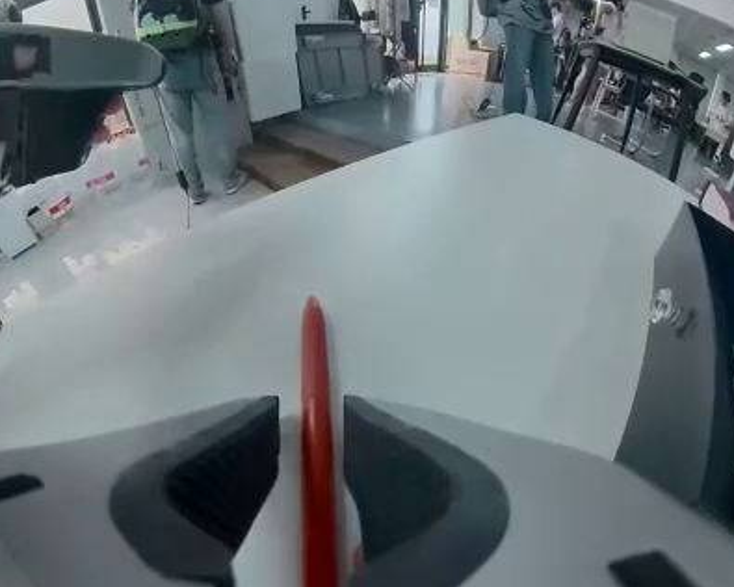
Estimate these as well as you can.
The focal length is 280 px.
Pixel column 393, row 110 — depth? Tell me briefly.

The depth is 83.6 inches.

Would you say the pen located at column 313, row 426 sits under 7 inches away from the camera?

Yes.

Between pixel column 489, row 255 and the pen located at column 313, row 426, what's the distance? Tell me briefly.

My estimate is 6.1 inches.

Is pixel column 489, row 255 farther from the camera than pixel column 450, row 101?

No.

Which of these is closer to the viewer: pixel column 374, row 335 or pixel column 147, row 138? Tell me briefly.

It's pixel column 374, row 335.

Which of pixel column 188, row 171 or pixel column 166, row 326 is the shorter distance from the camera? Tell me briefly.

Pixel column 166, row 326 is closer to the camera.

